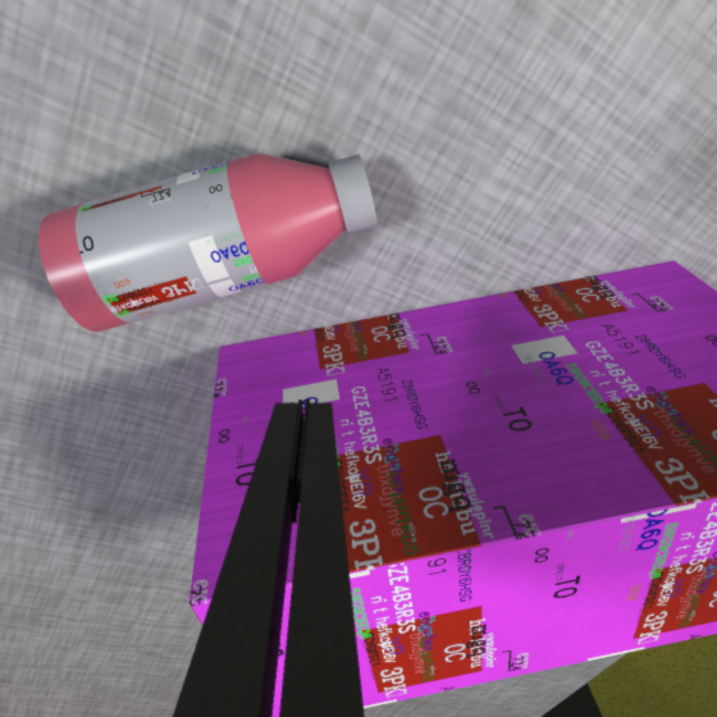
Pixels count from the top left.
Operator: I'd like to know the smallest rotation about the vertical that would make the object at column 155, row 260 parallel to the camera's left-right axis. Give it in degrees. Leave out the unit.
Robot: 13
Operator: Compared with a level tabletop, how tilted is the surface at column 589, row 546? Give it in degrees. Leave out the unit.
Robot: 0
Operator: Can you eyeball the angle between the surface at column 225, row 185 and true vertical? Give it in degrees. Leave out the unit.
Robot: 31
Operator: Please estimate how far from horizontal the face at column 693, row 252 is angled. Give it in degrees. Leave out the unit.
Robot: 0
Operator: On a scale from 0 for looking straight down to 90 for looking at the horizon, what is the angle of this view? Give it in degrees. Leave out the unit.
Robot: 36
